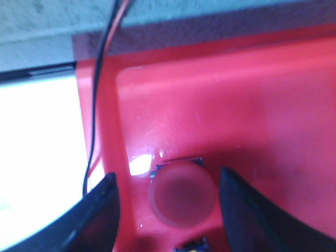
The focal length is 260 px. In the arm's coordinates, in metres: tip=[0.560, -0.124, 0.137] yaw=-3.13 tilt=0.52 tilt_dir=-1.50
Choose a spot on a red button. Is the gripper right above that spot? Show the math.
Red button: at (181, 191)
Where the gripper would land: (174, 185)
Error right in the image ~ 0.004 m
Error up in the image ~ -0.003 m
Image right, in the arm's axes = (cos(yaw), sin(yaw)) = (cos(-3.13), sin(-3.13)) = (-1.000, -0.012)
Image up, in the arm's axes = (-sin(yaw), cos(yaw)) = (0.012, -1.000)
Move = error right * image right + error up * image up = 0.004 * (-1.000, -0.012) + (-0.003) * (0.012, -1.000) = (-0.004, 0.003) m
New position = tip + move = (0.560, -0.124) + (-0.004, 0.003) = (0.556, -0.121) m
Length of the move = sqrt((-0.004)**2 + 0.003**2) = 0.005 m
Lined up (within 0.02 m)? 0.005 < 0.02, so yes
